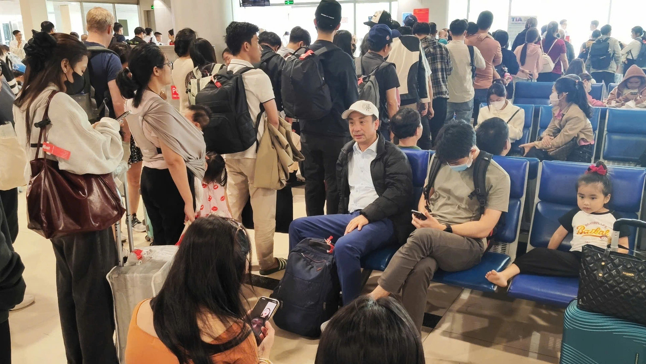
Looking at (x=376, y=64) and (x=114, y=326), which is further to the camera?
(x=376, y=64)

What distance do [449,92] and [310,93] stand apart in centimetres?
262

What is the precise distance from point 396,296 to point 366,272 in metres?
0.60

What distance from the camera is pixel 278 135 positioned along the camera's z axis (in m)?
3.64

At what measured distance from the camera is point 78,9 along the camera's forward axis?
18253mm

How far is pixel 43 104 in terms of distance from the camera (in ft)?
7.26

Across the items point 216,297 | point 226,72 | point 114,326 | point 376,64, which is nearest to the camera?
point 216,297

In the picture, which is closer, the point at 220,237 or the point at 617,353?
the point at 220,237

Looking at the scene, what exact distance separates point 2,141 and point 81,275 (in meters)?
1.12

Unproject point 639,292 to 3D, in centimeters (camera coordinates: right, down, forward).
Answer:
(127, 44, 204)

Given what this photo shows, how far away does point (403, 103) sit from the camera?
503cm

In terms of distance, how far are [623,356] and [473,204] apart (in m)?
1.16

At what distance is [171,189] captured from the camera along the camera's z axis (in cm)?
318

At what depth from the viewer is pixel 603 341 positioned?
82.6 inches

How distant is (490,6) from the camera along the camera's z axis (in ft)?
51.2

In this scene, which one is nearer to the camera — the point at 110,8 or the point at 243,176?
the point at 243,176

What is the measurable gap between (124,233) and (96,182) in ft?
8.87

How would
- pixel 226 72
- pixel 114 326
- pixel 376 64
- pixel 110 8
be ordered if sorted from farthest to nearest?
pixel 110 8 > pixel 376 64 > pixel 226 72 > pixel 114 326

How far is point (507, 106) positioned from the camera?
191 inches

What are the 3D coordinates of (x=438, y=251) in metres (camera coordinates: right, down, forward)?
(0.62, 0.37, 2.79)

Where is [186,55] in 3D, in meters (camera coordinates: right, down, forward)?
(-1.14, -1.06, 4.46)

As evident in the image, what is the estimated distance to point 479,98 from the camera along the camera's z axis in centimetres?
671

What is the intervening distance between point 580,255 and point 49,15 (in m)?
18.3
